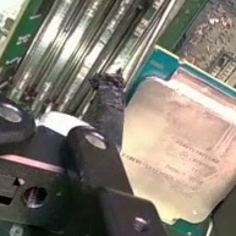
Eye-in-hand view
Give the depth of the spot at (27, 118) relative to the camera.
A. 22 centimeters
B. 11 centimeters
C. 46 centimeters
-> B
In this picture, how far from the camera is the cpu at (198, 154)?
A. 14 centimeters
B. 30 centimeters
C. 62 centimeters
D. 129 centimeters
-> A
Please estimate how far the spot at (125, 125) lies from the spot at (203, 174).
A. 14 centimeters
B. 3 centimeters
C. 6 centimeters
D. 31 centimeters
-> B
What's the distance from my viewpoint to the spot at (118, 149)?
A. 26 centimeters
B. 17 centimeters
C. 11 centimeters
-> C
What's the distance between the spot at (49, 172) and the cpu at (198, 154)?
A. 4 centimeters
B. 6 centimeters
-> B
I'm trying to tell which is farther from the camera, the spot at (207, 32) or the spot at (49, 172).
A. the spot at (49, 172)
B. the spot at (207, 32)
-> B
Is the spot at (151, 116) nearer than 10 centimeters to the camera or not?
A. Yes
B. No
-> B
